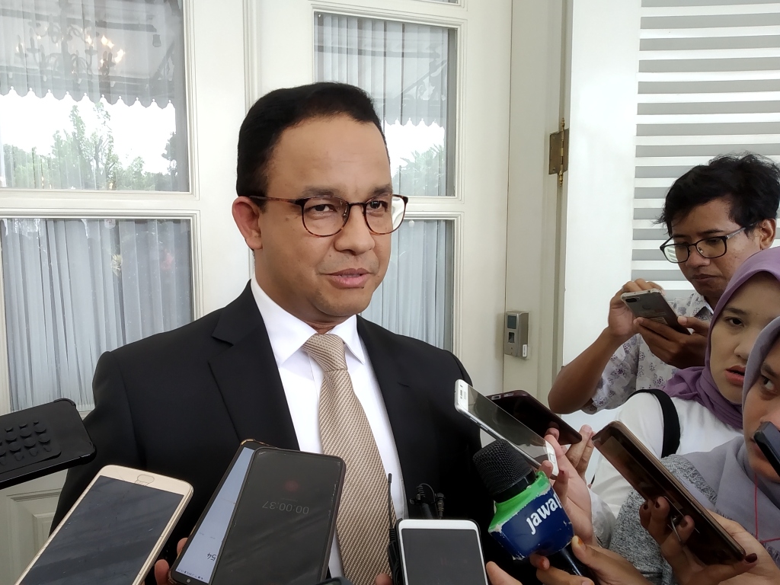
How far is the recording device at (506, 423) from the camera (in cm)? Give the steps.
Edges: (454, 392), (558, 467)
Real size across the line of sight ≈ 15.4 cm
Size in pixels = √((558 − 454)² + (467 − 392)²) = 128 px
Focal length ≈ 590 px
Depth = focal length × real size / size in pixels = 590 × 15.4 / 128 = 71.0 cm
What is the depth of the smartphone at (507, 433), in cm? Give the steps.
Edges: (454, 392), (558, 466)
Real size across the line of sight ≈ 15.4 cm
Size in pixels = √((558 − 454)² + (466 − 392)²) = 128 px
Depth = focal length × real size / size in pixels = 590 × 15.4 / 128 = 71.0 cm
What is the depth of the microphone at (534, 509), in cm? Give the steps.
Edges: (476, 452), (595, 580)
Real size across the line of sight ≈ 18.1 cm
Size in pixels = √((595 − 476)² + (580 − 452)²) = 175 px
Depth = focal length × real size / size in pixels = 590 × 18.1 / 175 = 61.0 cm
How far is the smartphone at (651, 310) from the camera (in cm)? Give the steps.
Edges: (621, 295), (690, 334)
Real size across the line of sight ≈ 14.5 cm
Size in pixels = √((690 − 621)² + (334 − 295)²) = 79 px
Depth = focal length × real size / size in pixels = 590 × 14.5 / 79 = 108.3 cm
